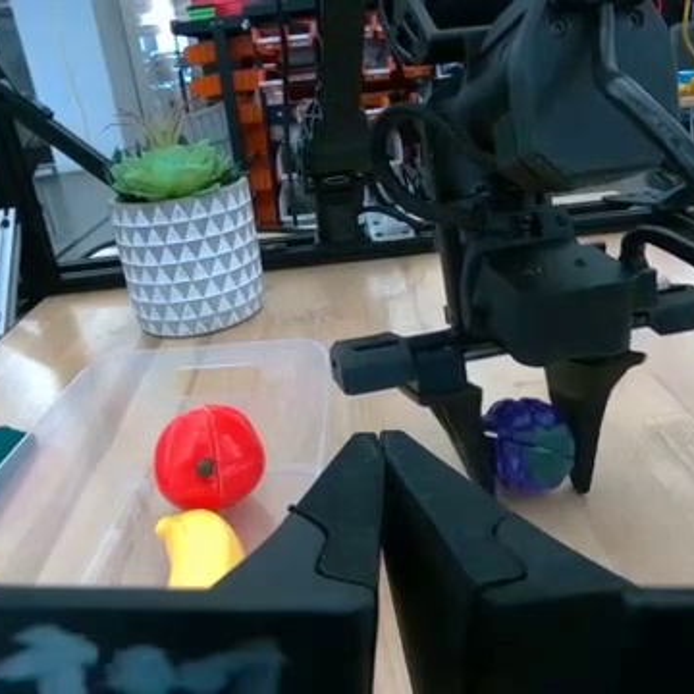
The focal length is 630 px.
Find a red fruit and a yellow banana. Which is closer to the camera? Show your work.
Red fruit: at (207, 453), depth ≈ 31.6 cm
Yellow banana: at (199, 536), depth ≈ 28.2 cm
Depths: 28.2 < 31.6
Closer: yellow banana
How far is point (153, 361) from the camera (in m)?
0.540
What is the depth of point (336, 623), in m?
0.035
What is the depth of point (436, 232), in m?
0.312
